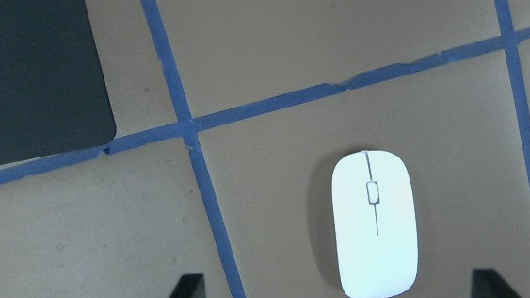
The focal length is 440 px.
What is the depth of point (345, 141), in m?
0.317
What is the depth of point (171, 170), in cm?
31.0
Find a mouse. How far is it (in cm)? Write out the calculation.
Location: (373, 198)
Edge pixels: (335, 228), (415, 221)
Size in the image = √((415 - 335)² + (228 - 221)²) = 80 px
Physical size ≈ 5.7 cm
Depth = focal length · physical size / size in the image = 440 · 5.7 / 80 = 31.4 cm
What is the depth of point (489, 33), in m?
0.314
